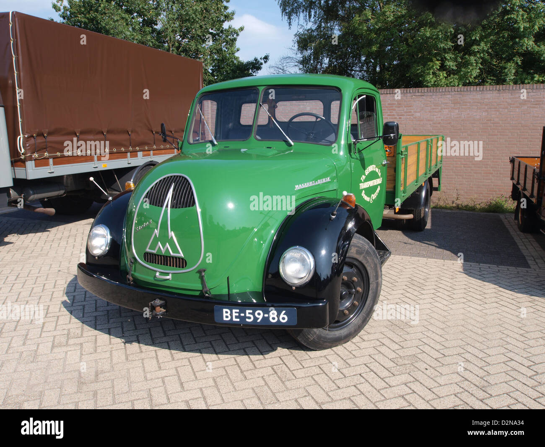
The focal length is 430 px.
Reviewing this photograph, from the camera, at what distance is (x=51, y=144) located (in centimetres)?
650

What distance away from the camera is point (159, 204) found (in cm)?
319

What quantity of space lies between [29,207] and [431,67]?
1349 centimetres

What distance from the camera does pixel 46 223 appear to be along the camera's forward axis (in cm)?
830

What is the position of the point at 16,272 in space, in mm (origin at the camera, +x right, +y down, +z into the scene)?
(-3281, 623, 5453)

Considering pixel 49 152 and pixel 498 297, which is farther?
pixel 49 152

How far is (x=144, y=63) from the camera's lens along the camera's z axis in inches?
333

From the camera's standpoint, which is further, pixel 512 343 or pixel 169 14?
pixel 169 14

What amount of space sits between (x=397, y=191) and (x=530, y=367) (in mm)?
2681

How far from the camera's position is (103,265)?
3.56 metres

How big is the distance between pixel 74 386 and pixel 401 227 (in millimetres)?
6371

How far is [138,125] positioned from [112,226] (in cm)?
524

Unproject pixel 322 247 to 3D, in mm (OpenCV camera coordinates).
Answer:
(345, 163, 2957)

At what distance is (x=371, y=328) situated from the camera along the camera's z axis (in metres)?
3.89

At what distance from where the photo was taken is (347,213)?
3279 millimetres

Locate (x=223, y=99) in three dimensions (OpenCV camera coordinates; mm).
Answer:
(-502, -1276, 4375)

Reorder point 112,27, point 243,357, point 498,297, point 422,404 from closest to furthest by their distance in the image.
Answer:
1. point 422,404
2. point 243,357
3. point 498,297
4. point 112,27

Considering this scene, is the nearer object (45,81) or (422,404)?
(422,404)

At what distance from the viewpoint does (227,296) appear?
3020 mm

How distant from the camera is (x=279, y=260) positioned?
295 cm

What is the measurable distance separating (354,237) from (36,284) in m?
3.81

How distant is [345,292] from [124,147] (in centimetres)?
605

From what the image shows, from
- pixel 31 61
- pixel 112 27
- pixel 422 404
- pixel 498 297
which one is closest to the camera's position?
pixel 422 404
